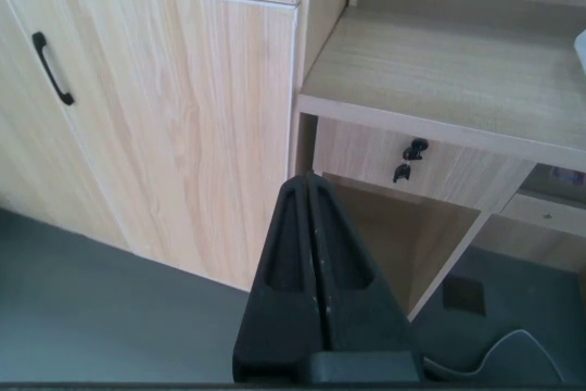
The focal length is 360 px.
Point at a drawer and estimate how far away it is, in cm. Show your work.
Location: (468, 177)
Opposite edges: (316, 141), (517, 188)
Span in the image = √((517 − 316)² + (188 − 141)²) = 206 px
Actual span ≈ 30.0 cm
Distance = focal length × actual span / span in the image = 360 × 30.0 / 206 = 52.4 cm
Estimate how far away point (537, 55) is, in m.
0.57
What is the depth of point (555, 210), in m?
0.52
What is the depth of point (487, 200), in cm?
54.1
